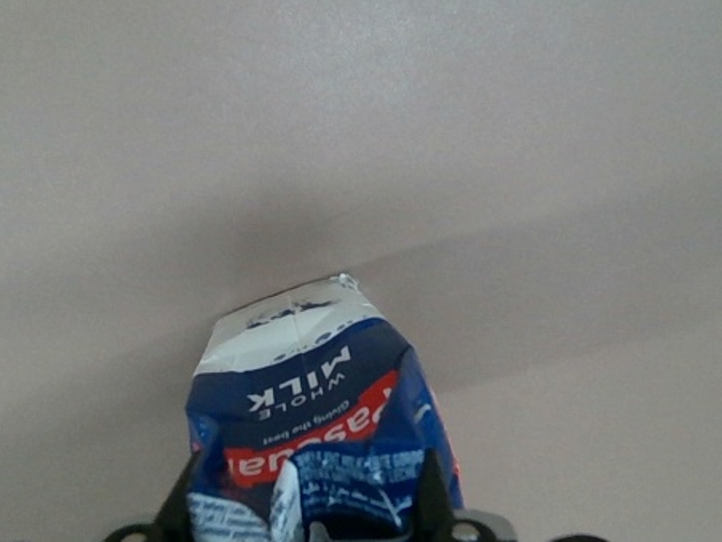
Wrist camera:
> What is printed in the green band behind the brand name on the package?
The band behind the brand name is red, not green, and it reads "Pascual".
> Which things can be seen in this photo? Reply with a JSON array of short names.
["crumpled milk package", "black gripper fingers", "plain pale surface"]
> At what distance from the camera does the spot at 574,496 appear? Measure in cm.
34.2 cm.
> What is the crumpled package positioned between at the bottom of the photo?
The black gripper fingers
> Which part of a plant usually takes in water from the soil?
The roots
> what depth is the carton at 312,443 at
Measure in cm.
13.9 cm.
